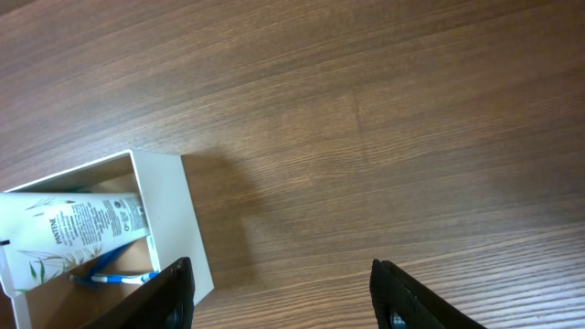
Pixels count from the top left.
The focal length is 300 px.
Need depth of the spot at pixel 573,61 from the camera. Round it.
roughly 13 inches
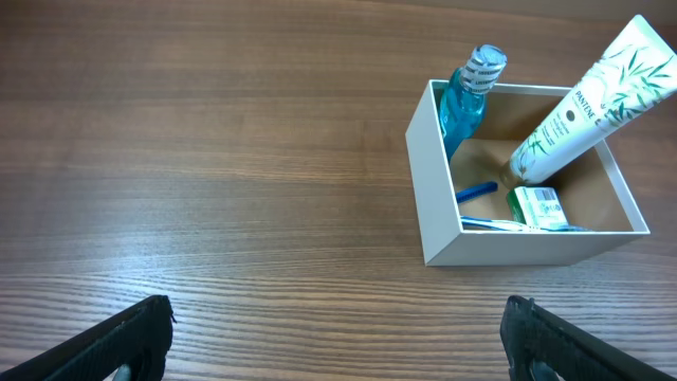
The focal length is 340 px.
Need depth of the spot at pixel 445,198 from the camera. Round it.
roughly 13 inches
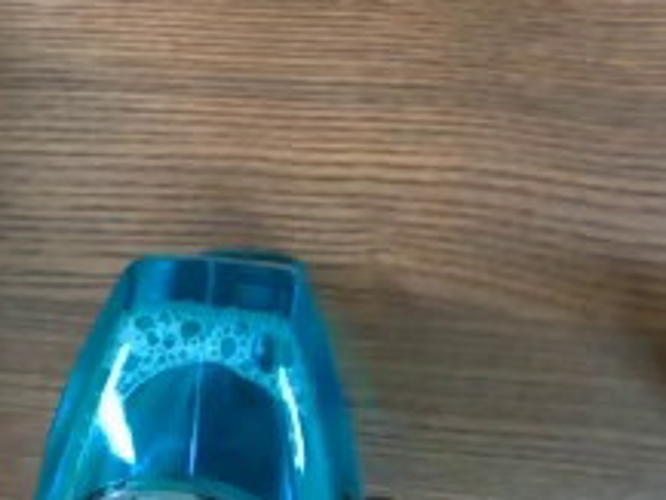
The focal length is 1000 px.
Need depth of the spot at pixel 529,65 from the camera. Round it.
roughly 10 inches
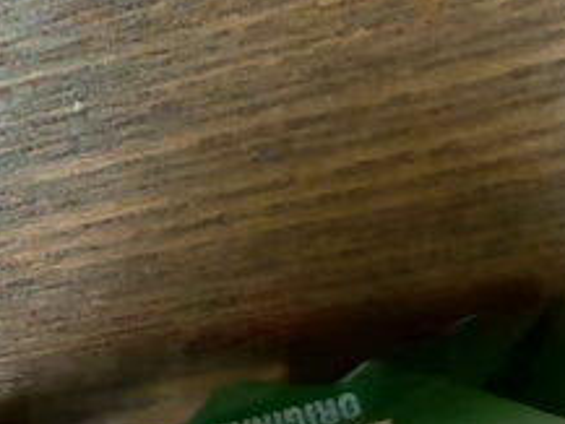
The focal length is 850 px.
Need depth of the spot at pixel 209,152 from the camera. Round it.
roughly 3 inches
